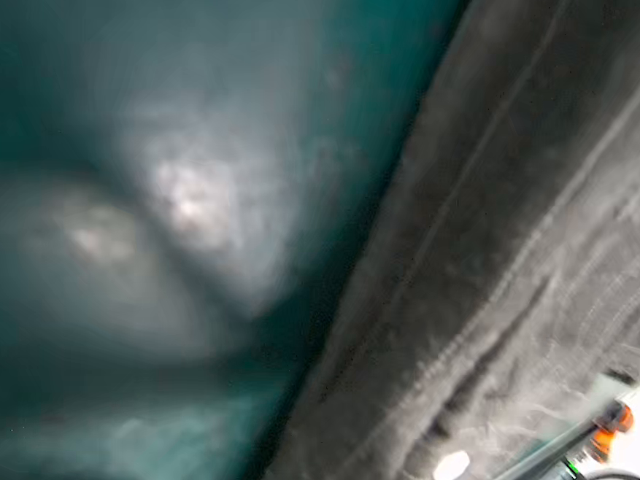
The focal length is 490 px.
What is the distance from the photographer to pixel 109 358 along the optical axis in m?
0.063

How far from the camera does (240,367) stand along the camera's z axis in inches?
3.24

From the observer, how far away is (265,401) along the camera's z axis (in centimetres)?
9.4

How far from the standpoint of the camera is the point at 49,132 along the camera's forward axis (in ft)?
0.143

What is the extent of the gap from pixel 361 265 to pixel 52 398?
5.1 centimetres

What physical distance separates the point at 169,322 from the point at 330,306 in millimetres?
33

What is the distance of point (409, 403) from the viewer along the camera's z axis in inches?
3.33

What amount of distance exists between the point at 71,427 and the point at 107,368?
1.0 centimetres

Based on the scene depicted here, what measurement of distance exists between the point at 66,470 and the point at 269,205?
48 mm

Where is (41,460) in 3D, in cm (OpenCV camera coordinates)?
(-4.0, 2.9, 6.5)

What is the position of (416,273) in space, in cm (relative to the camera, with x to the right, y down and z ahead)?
(1.5, 0.5, 8.3)

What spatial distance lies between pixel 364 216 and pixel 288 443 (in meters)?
0.047

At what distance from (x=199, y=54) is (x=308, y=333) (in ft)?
0.176

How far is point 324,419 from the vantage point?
9.2 centimetres

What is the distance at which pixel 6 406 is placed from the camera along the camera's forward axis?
0.185 feet

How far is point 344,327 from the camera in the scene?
0.090 m

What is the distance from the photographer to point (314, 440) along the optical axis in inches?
3.68

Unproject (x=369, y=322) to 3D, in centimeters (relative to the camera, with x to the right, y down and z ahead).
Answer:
(0.8, 1.4, 8.9)
